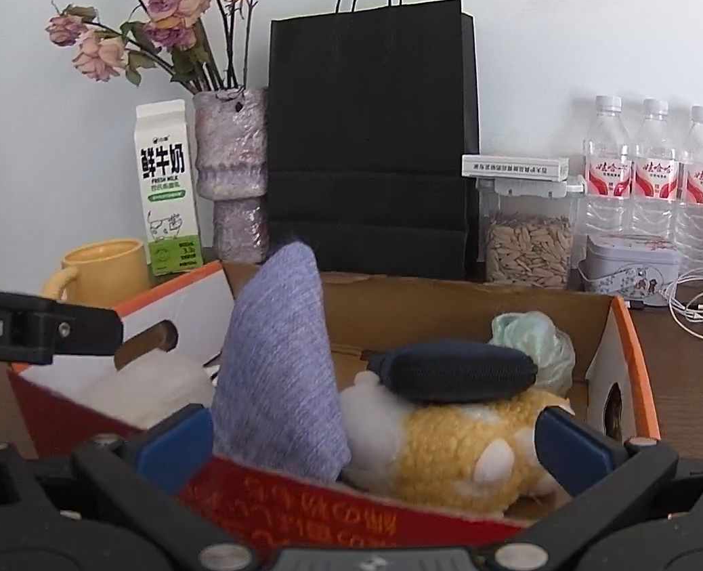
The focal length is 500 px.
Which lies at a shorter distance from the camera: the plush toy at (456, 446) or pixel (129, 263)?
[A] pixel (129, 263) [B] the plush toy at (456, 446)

B

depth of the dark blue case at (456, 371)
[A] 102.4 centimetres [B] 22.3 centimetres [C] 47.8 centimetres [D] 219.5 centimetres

B

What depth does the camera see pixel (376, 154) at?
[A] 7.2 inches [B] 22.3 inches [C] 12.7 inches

B

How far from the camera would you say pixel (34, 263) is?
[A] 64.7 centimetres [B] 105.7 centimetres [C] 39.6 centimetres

B

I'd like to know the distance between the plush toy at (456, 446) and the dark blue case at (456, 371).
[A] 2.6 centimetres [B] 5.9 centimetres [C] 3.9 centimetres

C

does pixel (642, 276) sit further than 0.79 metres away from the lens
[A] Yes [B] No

B

